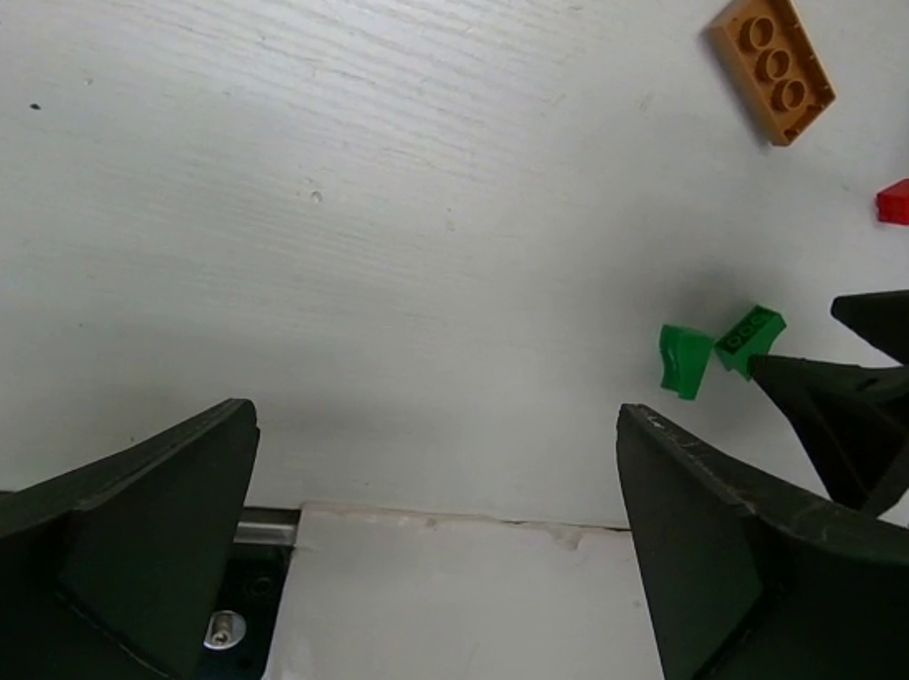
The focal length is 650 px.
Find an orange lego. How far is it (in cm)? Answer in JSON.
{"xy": [760, 40], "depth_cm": 27.3}
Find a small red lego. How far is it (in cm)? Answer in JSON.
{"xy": [904, 204], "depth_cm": 31.6}
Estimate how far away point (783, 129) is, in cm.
28.9
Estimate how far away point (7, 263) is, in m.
0.22
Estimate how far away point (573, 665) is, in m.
0.36
